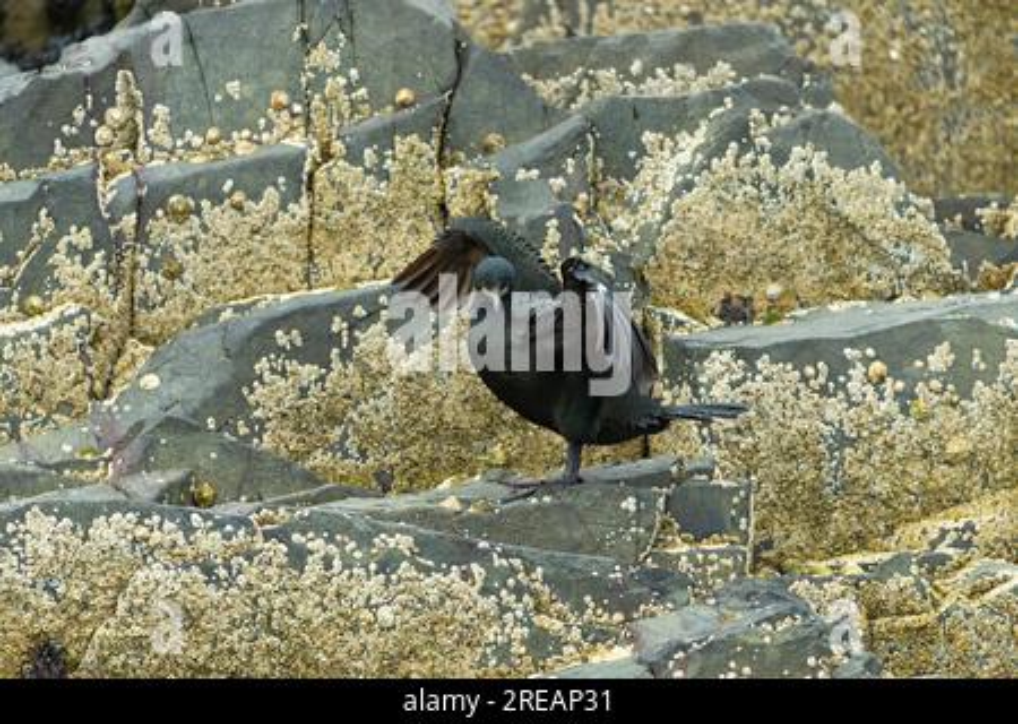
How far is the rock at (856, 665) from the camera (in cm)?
1614.1
